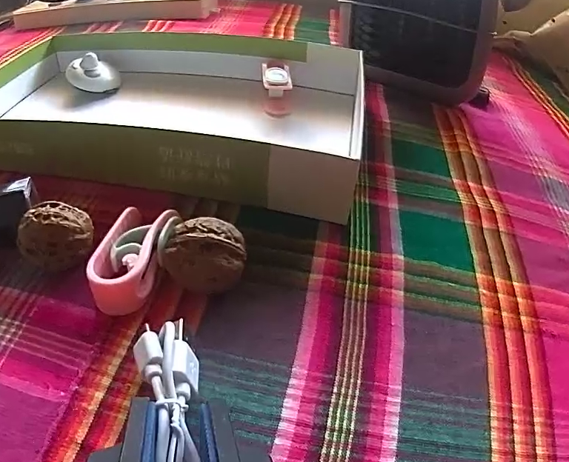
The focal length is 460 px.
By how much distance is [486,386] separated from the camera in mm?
151

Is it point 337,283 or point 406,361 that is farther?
point 337,283

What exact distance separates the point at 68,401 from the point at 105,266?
0.053 metres

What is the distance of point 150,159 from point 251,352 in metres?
0.103

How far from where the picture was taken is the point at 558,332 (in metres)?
0.174

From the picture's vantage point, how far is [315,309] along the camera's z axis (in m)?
0.169

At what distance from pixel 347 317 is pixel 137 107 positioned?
0.196 meters

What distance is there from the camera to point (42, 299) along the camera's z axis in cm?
15.8

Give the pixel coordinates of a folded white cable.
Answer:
(171, 393)

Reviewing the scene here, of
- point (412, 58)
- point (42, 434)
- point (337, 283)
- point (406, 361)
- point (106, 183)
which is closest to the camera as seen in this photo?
point (42, 434)

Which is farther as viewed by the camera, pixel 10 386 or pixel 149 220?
pixel 149 220

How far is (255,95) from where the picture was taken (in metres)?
0.300

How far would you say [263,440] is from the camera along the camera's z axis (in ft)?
0.418

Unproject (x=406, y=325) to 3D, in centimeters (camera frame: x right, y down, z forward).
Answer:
(4.7, 3.4, 16.7)

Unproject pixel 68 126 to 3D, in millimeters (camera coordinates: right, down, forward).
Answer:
(-99, -52, 195)

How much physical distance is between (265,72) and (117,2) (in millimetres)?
296

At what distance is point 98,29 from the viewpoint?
0.448 meters

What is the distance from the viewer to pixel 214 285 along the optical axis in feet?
0.528
